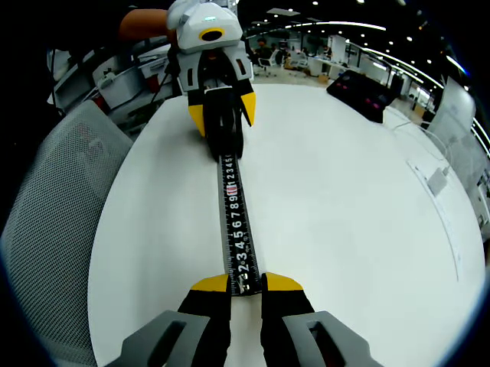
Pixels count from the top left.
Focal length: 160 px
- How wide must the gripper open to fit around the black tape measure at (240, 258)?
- Roughly 24 mm.
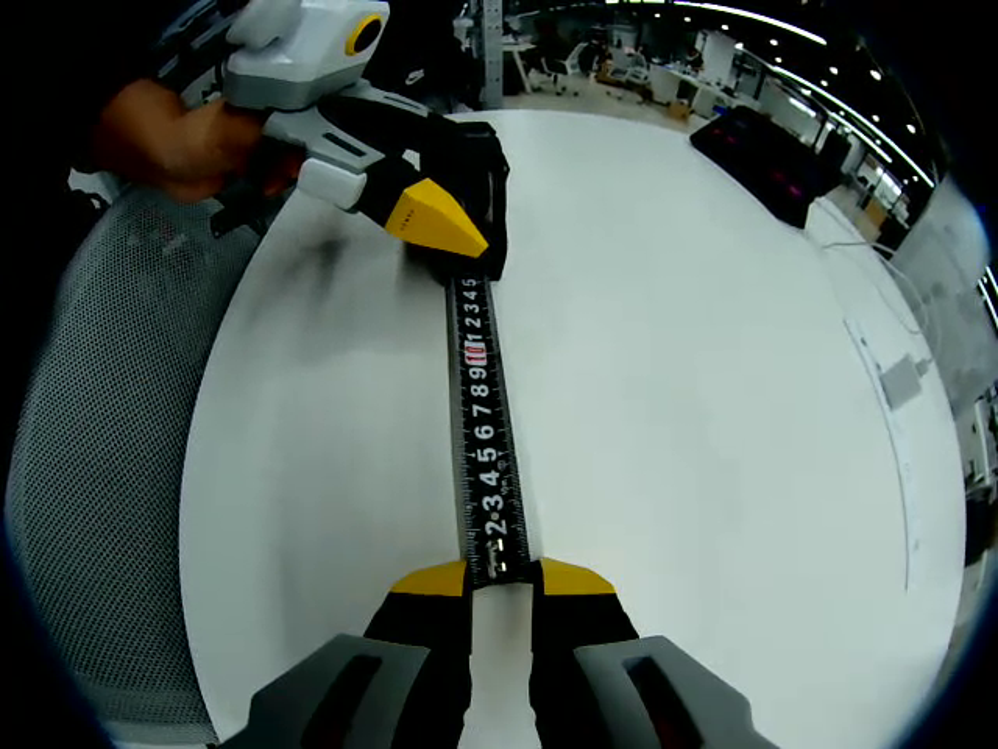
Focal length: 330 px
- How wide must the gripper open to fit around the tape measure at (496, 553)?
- Roughly 21 mm.
